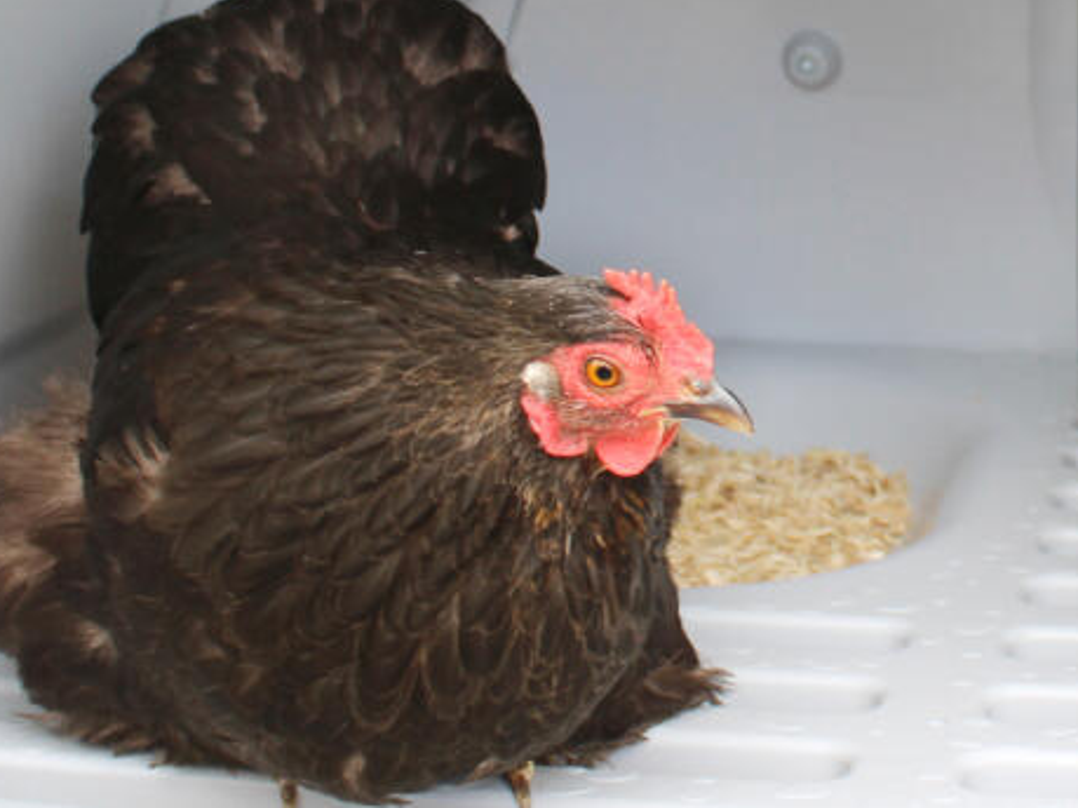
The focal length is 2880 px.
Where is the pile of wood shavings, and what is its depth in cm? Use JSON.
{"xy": [780, 513], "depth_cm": 109.8}
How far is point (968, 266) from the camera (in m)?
1.270
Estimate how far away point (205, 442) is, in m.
0.796
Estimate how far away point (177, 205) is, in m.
0.925
